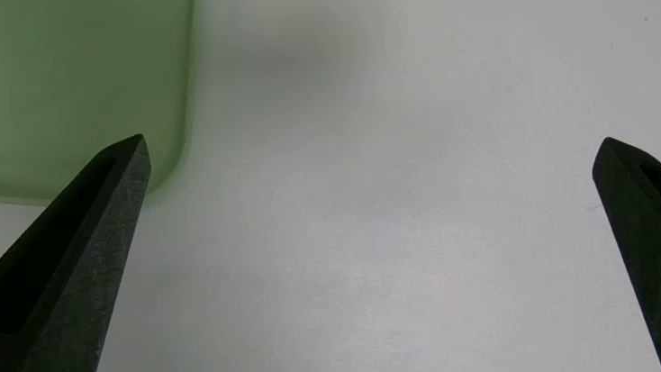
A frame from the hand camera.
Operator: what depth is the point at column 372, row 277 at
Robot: I'd say 10.7 in.
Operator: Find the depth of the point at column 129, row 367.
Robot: 10.5 in, roughly.
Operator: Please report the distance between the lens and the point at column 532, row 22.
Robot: It's 10.5 in away.
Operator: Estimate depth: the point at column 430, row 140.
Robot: Somewhere near 10.5 in.
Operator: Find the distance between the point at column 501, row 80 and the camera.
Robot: 10.6 in or so.
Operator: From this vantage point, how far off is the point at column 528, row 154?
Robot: That's 10.7 in.
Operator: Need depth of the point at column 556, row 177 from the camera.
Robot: The depth is 10.8 in.
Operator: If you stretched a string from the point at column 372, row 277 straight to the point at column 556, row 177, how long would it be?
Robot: ~3.9 in
